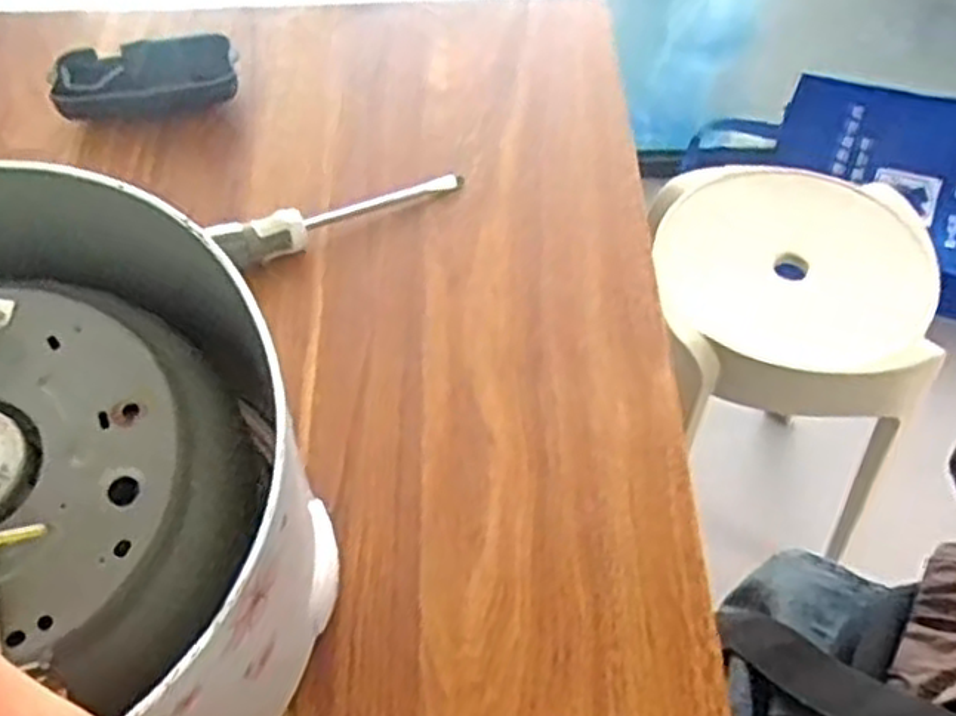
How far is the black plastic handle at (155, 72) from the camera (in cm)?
60.9
